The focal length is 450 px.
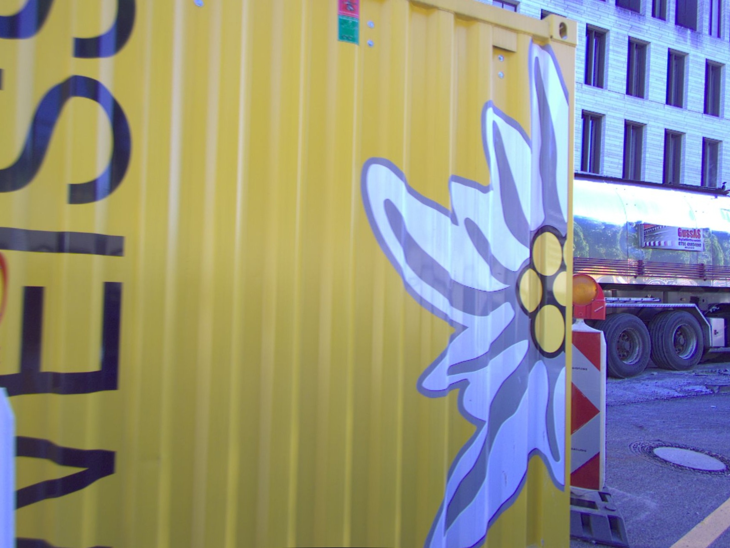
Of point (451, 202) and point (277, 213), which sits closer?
point (277, 213)

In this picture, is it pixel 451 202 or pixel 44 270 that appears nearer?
pixel 44 270

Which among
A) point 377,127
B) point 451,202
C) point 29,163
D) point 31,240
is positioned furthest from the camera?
point 451,202

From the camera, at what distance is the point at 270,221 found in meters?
1.69

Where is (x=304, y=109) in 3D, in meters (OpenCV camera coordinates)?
(-0.21, -0.55, 1.56)

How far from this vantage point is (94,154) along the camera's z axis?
4.03 ft

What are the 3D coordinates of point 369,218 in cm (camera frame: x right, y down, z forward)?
(2, -20, 169)

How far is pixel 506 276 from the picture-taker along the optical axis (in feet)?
7.01

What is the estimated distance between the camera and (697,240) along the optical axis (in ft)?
28.6

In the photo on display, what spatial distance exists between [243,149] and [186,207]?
34 centimetres

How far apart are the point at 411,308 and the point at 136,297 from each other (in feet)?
3.31

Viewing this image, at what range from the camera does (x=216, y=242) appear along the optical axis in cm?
150

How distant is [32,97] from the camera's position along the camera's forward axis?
1338 millimetres

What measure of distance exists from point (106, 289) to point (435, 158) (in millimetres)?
1312

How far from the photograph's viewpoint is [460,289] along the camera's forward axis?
1987 mm

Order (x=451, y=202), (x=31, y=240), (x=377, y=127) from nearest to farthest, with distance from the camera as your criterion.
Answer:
(x=31, y=240)
(x=377, y=127)
(x=451, y=202)

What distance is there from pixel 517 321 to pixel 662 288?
8477 millimetres

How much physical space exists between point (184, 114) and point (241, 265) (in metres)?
0.57

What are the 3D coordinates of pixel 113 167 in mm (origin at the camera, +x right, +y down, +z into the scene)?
(-818, -331, 1422)

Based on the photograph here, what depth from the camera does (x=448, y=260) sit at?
2.01 m

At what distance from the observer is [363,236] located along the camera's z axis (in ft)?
5.54

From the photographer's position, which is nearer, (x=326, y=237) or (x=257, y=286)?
(x=257, y=286)

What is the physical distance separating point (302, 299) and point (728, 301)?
41.2 ft
